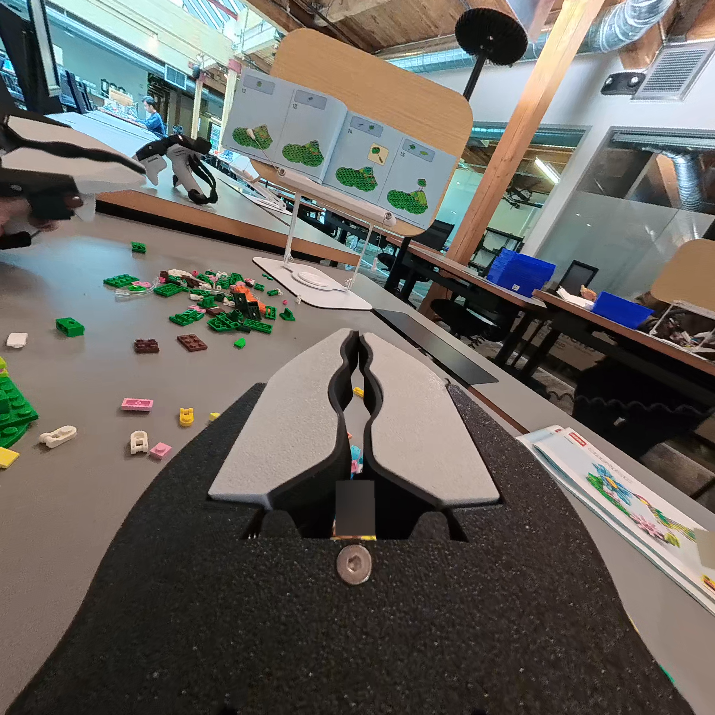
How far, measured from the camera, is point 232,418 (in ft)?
0.268

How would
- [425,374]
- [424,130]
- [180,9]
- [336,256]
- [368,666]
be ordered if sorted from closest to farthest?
[368,666] → [425,374] → [424,130] → [336,256] → [180,9]

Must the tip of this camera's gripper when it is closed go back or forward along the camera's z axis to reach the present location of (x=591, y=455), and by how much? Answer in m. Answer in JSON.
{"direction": "forward", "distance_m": 0.216}

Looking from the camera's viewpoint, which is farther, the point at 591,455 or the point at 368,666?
the point at 591,455

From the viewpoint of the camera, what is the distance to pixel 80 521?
136 mm

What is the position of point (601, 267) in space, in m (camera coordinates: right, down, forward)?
(2.616, -0.964, 3.215)

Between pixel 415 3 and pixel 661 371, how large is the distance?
542.0 cm

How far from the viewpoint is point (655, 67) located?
8.917 ft

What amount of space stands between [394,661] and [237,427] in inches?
2.28

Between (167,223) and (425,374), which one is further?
(167,223)

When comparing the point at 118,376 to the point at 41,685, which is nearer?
the point at 41,685

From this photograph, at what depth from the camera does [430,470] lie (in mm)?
69

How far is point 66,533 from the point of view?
13.0 cm

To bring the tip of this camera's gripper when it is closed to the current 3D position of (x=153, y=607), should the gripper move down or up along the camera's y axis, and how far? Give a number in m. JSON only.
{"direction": "down", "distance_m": 0.047}

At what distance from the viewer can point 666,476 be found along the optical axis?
220.3cm

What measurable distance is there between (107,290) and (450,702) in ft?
1.311

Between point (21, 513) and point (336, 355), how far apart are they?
0.513 feet

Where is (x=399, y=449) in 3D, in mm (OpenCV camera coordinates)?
(10, 23, 74)

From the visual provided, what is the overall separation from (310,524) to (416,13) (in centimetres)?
617.7

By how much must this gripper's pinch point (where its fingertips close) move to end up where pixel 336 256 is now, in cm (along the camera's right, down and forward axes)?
(-5.8, -26.2, 66.8)

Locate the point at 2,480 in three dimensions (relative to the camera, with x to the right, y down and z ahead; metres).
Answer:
(-0.164, 0.057, 0.138)

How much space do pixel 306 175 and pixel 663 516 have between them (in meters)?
0.642

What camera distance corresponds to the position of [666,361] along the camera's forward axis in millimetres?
1215

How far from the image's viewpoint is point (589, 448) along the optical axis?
374 millimetres

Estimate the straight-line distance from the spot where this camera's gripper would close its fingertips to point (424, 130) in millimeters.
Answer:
519

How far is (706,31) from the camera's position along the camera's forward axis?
98.17 inches

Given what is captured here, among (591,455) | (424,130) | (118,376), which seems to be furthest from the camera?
(424,130)
